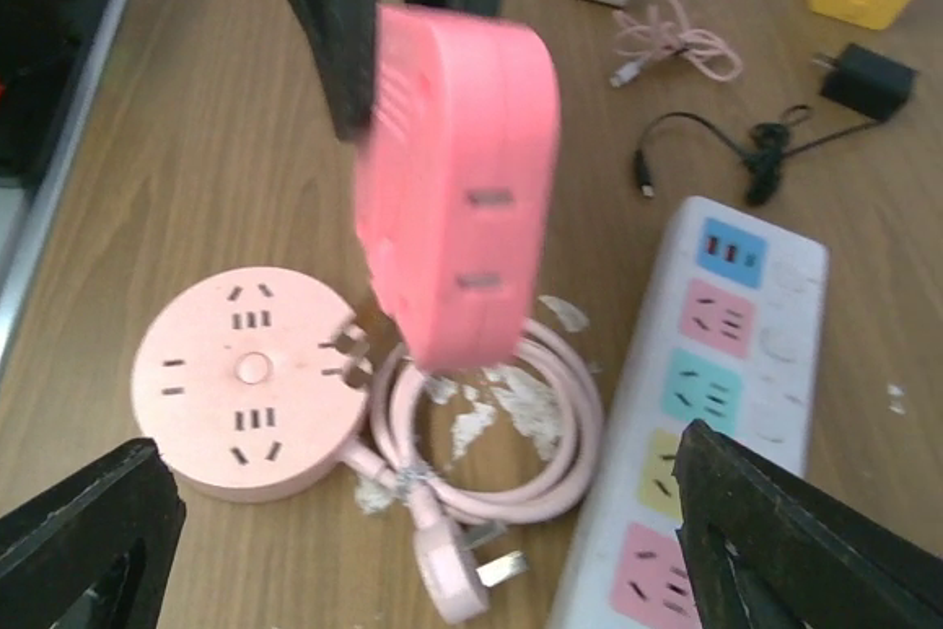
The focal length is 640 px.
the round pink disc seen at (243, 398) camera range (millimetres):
266
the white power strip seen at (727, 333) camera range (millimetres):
303
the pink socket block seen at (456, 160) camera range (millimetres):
86
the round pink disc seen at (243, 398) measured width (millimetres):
87
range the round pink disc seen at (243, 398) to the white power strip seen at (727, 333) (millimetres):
224
